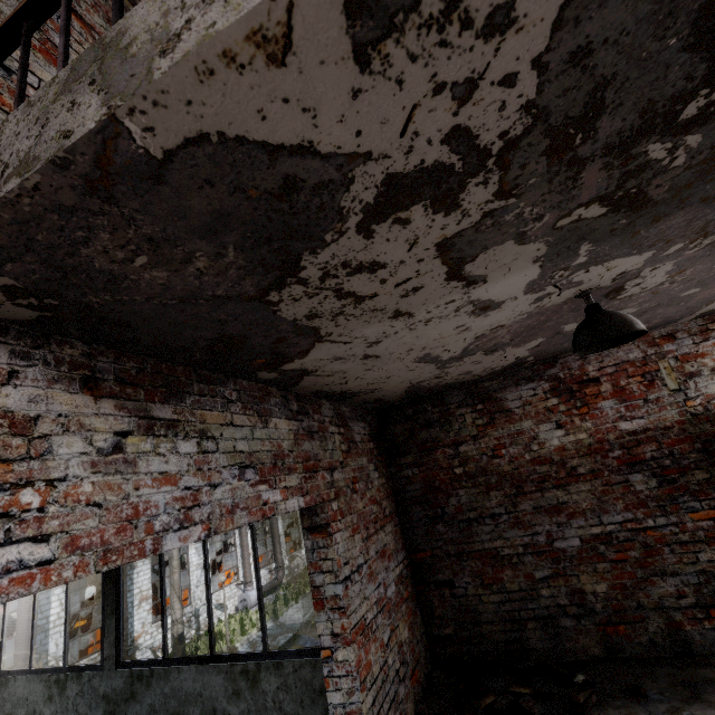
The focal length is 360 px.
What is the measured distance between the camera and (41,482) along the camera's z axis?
1.37m

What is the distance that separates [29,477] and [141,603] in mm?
25229

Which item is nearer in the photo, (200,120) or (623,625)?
(200,120)

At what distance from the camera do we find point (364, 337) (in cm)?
242

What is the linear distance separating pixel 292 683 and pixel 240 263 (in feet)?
13.7

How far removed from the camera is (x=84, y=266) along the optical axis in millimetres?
1218

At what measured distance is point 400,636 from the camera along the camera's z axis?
12.3 feet

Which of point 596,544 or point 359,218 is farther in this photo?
point 596,544

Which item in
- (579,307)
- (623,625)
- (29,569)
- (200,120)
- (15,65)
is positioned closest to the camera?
(200,120)

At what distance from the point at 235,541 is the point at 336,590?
28873 mm

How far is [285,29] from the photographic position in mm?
717

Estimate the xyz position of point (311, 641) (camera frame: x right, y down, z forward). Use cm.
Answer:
(-229, 1405, 1767)

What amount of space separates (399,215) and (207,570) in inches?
180

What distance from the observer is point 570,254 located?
6.26ft

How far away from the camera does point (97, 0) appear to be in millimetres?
2533

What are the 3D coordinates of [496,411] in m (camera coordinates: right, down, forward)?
(1.83, 0.71, 4.71)

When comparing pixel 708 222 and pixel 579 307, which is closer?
pixel 708 222

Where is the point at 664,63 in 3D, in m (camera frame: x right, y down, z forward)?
(0.83, -0.80, 0.97)

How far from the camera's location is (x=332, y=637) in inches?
117

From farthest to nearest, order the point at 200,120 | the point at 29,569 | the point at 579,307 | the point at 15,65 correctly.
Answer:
the point at 579,307
the point at 15,65
the point at 29,569
the point at 200,120

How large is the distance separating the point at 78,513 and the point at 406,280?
1.74 m

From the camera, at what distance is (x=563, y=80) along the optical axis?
95cm

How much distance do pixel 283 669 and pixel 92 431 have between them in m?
3.45
